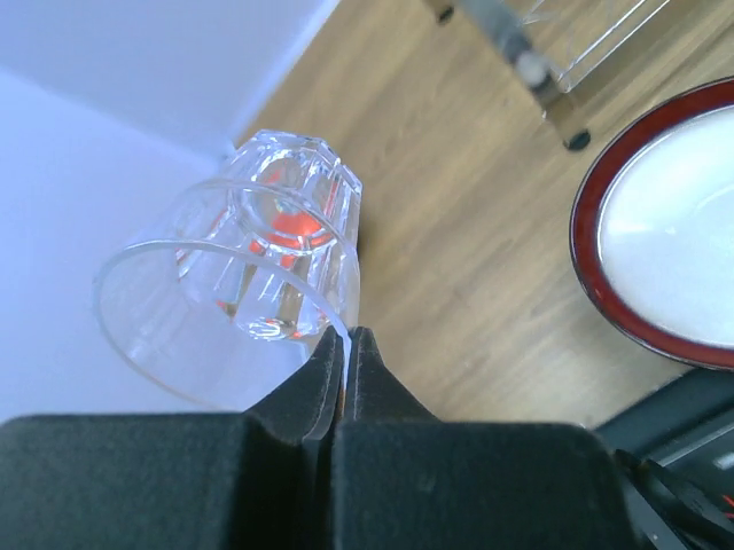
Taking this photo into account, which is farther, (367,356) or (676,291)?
(676,291)

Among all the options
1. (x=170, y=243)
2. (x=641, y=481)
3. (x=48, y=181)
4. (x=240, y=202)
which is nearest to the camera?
(x=170, y=243)

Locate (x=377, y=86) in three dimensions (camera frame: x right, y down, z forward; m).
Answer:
(0.011, -0.265, 0.609)

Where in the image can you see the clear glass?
(270, 245)

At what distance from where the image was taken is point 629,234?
33.1cm

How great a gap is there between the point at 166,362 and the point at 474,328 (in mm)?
344

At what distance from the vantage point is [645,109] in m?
0.384

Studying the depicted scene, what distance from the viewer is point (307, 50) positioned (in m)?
0.733

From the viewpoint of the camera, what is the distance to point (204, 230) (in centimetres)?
12.4

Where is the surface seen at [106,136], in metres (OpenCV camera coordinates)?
(-0.400, -0.218, 0.674)

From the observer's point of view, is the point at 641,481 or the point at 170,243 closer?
the point at 170,243

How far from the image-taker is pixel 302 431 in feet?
0.223

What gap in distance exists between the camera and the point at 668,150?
33.0 cm

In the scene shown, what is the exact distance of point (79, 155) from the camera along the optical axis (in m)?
0.605

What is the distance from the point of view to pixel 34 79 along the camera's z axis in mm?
633

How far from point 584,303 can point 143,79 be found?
2.303ft

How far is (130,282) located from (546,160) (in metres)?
0.403

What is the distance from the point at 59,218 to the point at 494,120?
1.638 feet
